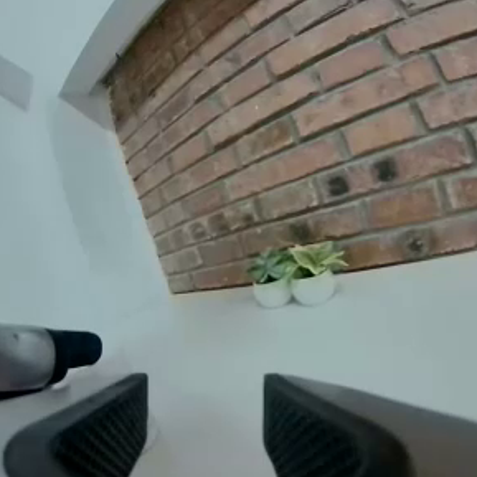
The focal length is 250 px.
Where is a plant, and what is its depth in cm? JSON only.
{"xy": [317, 258], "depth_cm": 30.8}
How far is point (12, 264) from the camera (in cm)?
57.0
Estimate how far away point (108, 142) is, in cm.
67.6
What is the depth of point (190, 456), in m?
0.157
